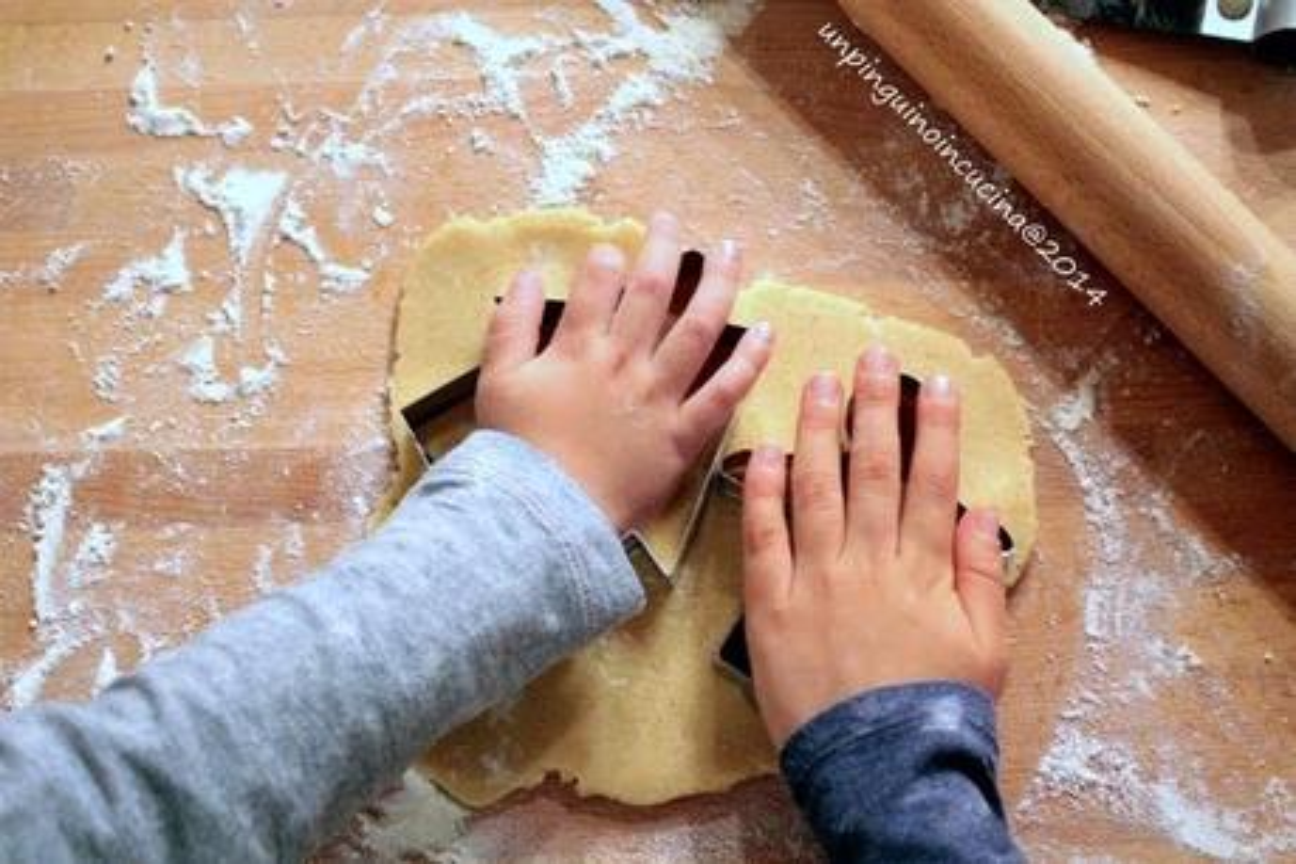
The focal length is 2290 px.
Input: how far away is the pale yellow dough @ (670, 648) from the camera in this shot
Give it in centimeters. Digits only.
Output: 77.5
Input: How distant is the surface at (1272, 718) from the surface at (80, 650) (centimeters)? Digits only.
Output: 40.7
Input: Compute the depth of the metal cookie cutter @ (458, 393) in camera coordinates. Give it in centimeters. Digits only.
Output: 79.1
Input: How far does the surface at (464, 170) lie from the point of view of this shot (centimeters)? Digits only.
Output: 81.9
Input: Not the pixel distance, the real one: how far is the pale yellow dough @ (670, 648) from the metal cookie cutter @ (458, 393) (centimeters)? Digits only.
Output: 11.4
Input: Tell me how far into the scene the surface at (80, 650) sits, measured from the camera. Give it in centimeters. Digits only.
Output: 78.4
